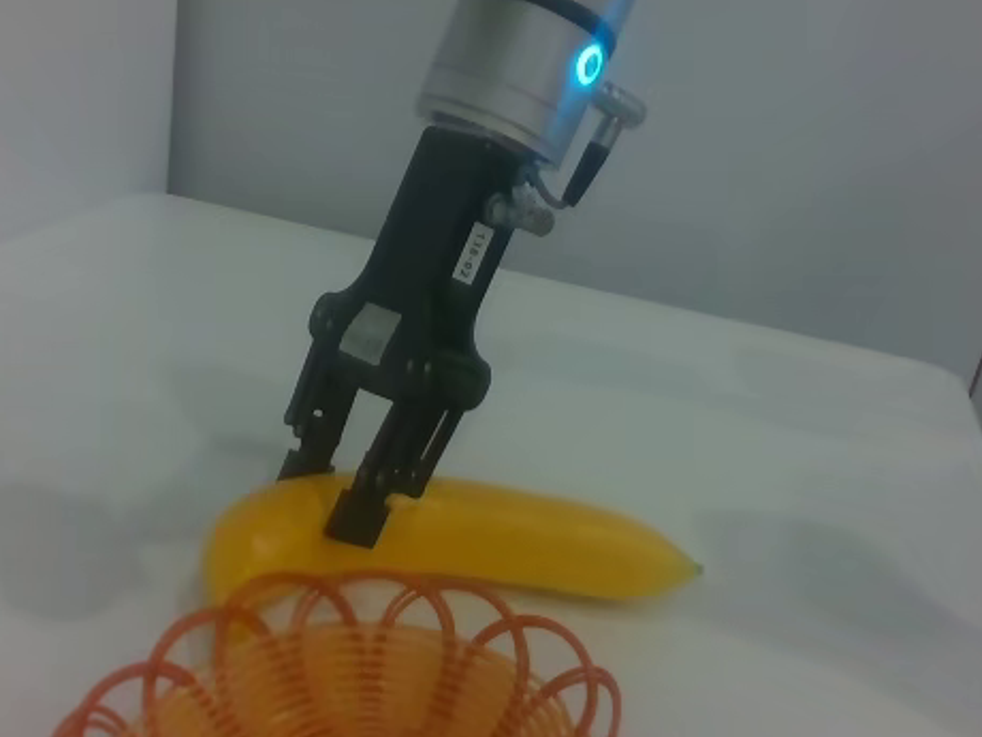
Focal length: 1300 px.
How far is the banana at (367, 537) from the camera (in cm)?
53.5
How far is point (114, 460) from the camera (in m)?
0.604
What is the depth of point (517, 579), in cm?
51.9
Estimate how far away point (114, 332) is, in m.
0.759
